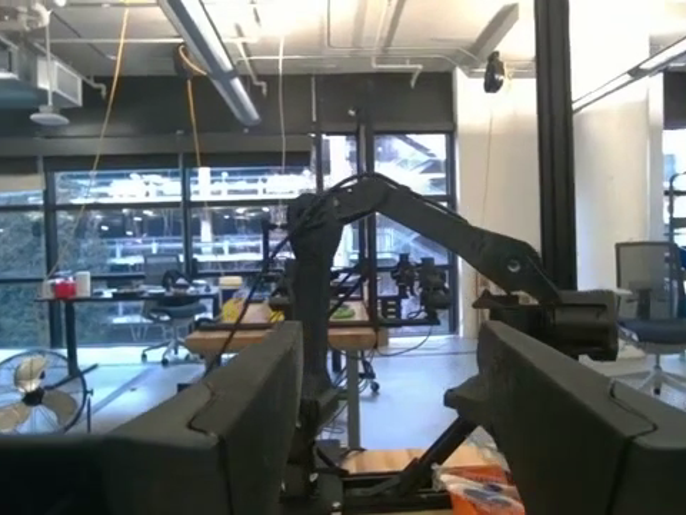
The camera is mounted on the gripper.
Q1. What is the distance between the camera and the point at (620, 198) (m)? Reply in plain English.
A1. Approximately 3.87 m.

Q2. From the camera's point of view, is the point at (225, 319) or the point at (645, 301) farther away? Reply in plain English.
A2. The point at (645, 301) is further.

Q3. What's the z-distance of the point at (135, 282) from the camera (m)? Reply in plain English.
A3. Estimated at 4.36 m.

Q4. Depth to the point at (77, 115), please. Give it in m. Reply in plain English.
A4. I'd estimate 4.41 m.

